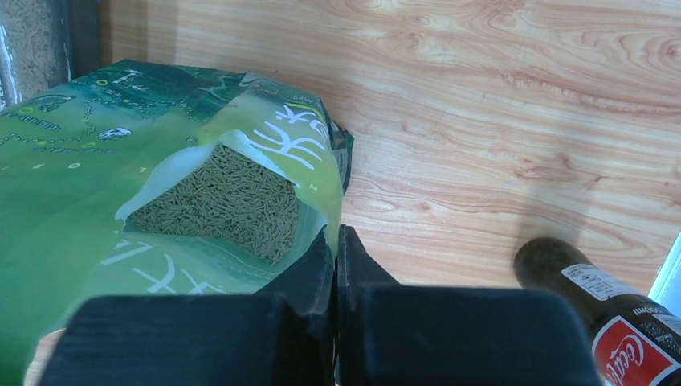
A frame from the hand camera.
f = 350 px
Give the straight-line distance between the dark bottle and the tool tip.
Approximately 22.8 centimeters.

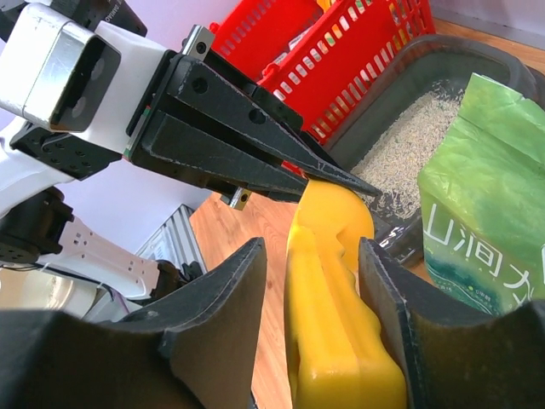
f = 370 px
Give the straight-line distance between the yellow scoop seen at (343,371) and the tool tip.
Approximately 7.5 centimeters.

